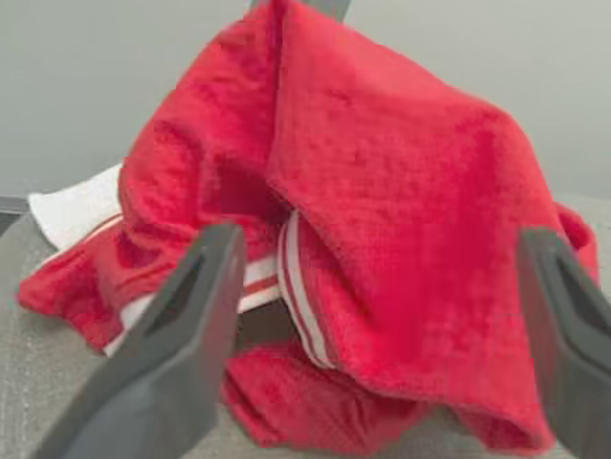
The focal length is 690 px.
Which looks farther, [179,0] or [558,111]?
[558,111]

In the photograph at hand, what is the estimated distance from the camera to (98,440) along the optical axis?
7.4 cm

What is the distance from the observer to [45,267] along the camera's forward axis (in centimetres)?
26.5

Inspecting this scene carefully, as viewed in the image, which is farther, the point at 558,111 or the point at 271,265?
the point at 558,111

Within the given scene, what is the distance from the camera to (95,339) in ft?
0.83

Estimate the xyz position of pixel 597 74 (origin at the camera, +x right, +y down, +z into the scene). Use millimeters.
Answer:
(296, -156, 668)

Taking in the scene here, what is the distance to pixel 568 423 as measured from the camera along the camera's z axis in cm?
8.5

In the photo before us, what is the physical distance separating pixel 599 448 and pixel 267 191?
0.524 ft

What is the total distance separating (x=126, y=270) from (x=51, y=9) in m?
0.39

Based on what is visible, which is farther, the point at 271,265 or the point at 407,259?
the point at 271,265

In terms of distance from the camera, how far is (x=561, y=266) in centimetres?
9.6

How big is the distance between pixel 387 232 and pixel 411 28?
0.45m

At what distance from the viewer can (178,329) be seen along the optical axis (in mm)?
90

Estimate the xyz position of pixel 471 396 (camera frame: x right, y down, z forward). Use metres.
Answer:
(0.042, 0.042, 0.172)

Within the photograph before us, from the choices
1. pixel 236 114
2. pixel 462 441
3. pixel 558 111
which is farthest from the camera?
pixel 558 111

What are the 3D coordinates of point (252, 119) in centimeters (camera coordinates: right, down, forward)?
(-1.7, -3.5, 22.2)

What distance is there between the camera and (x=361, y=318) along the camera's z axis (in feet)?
0.66

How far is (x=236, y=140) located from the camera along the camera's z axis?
220 millimetres

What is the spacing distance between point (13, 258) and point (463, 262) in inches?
8.08

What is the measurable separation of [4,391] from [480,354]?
0.17 meters

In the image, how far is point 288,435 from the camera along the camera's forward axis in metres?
0.23

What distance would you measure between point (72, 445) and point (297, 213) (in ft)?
0.49

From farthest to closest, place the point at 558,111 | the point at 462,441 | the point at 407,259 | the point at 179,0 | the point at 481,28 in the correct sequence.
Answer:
the point at 558,111
the point at 481,28
the point at 179,0
the point at 462,441
the point at 407,259
